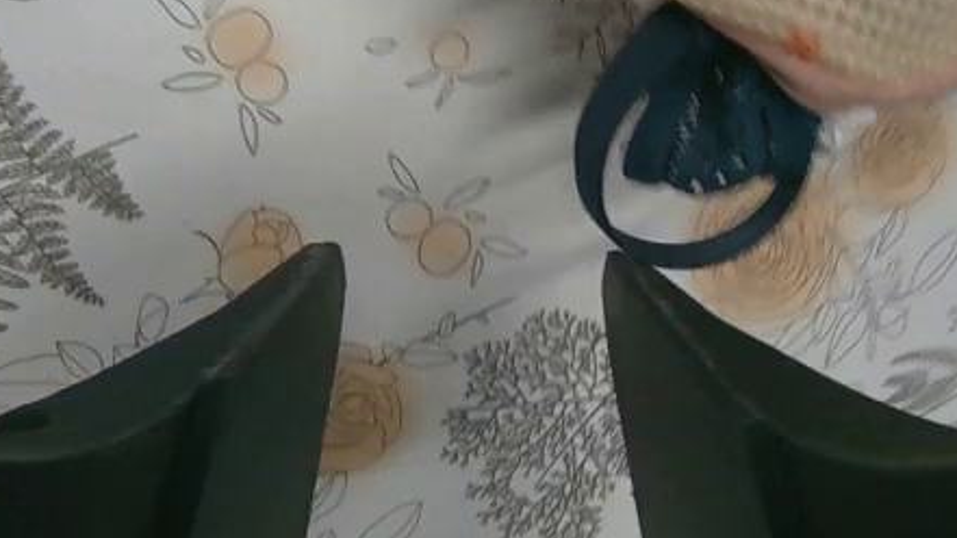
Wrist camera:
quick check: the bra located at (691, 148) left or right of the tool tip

right

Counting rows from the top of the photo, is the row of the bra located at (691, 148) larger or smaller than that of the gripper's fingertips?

smaller

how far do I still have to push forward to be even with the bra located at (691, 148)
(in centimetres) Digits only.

1.2

